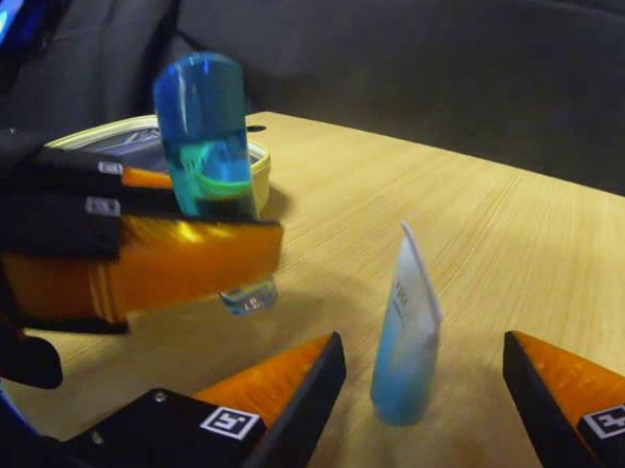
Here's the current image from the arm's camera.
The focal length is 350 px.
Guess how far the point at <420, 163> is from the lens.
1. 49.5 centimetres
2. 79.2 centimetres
1
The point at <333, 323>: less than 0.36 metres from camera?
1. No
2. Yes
2
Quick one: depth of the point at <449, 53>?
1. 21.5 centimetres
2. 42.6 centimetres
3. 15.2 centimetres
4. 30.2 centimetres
2
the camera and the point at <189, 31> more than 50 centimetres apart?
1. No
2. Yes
2
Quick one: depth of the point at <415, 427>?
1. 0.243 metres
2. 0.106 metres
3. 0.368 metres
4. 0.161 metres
4
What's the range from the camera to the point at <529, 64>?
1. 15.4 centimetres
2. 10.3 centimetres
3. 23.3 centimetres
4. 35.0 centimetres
4
